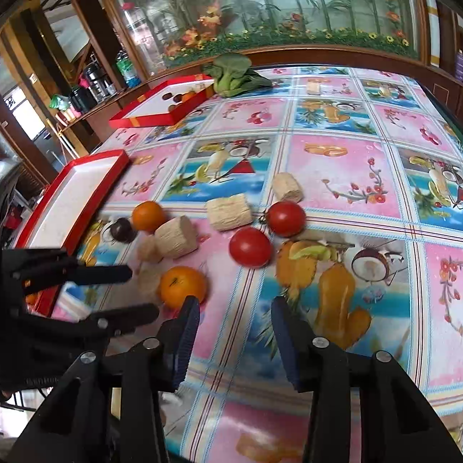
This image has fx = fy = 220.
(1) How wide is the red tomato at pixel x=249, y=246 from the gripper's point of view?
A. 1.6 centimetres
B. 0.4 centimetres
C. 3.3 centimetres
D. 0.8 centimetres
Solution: C
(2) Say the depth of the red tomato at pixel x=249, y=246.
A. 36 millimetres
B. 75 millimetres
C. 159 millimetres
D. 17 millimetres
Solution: C
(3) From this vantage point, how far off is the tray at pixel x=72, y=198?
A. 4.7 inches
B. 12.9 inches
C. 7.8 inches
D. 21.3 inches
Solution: B
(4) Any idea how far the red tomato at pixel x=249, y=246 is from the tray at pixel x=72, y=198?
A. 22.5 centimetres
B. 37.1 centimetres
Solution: B
